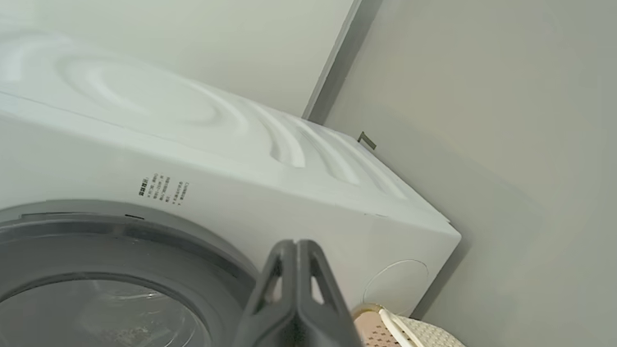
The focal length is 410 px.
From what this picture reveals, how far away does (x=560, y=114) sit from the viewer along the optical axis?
51.3 centimetres

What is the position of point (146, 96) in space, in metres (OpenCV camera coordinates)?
(-0.199, -0.094, 0.488)

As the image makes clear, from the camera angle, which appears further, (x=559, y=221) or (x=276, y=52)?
(x=276, y=52)

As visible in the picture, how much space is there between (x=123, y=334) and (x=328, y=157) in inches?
14.83

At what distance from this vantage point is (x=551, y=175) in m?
0.496

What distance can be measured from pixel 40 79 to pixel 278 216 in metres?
0.276

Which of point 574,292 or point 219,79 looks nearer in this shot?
point 574,292

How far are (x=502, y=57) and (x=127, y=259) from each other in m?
0.581

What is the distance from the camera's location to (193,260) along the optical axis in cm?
38.4

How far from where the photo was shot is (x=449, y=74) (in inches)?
28.19

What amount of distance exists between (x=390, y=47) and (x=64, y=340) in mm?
804

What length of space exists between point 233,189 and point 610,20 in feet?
1.559

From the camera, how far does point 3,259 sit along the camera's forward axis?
0.333 meters

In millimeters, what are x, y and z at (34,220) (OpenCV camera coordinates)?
(-239, 40, 329)

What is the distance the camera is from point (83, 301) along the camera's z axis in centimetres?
43.5

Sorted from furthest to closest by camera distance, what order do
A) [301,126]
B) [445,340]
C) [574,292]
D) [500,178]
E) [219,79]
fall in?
1. [219,79]
2. [301,126]
3. [500,178]
4. [445,340]
5. [574,292]

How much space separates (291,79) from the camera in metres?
0.978

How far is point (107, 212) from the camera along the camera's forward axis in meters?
0.354

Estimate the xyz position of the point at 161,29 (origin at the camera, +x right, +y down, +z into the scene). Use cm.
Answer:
(-30.4, -29.5, 83.3)

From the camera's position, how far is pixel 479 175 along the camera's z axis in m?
0.590

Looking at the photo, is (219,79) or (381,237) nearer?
(381,237)

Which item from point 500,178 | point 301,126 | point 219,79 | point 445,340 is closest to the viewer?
point 445,340

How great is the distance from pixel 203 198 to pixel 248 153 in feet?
0.301
